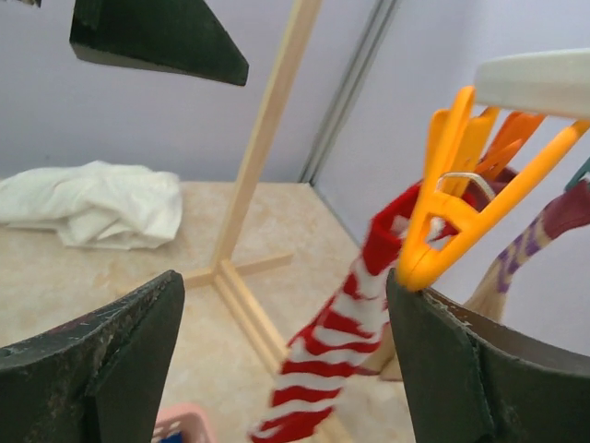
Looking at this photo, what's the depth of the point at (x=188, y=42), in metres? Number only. 0.18
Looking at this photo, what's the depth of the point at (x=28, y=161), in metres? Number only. 0.63
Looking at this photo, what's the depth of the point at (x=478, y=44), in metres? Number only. 0.60
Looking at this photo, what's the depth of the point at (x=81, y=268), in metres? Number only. 0.50
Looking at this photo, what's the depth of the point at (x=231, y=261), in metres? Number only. 0.58
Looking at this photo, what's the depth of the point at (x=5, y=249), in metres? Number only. 0.48
